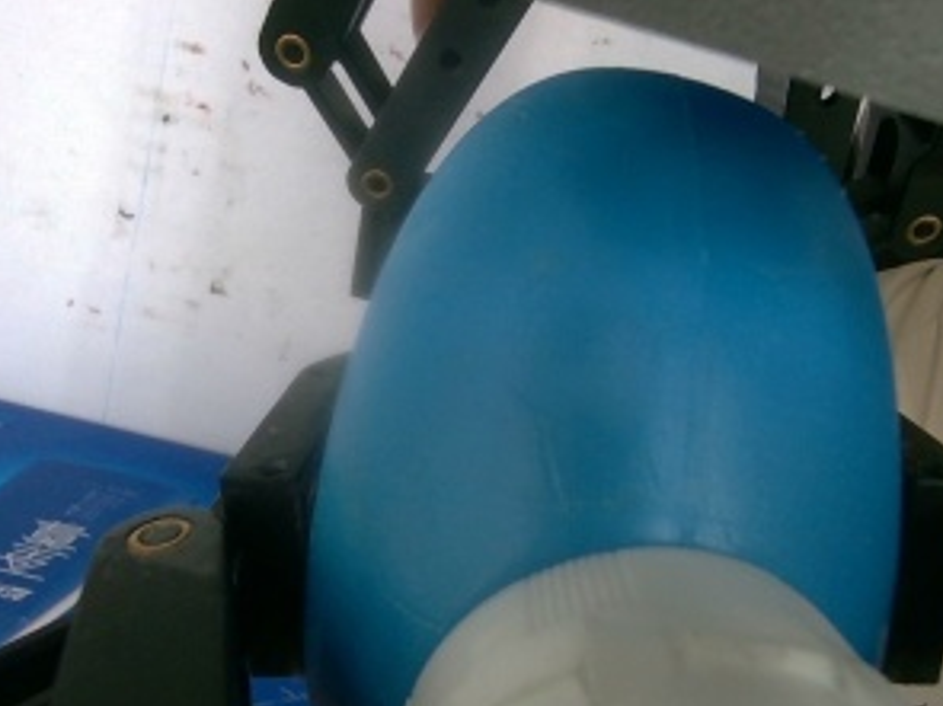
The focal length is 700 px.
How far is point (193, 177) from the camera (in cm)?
30.9
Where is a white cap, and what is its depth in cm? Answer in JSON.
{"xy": [647, 640], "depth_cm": 5.0}
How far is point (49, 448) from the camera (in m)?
0.300
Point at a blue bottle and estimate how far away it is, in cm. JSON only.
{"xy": [615, 394], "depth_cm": 6.3}
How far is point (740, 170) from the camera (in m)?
0.071
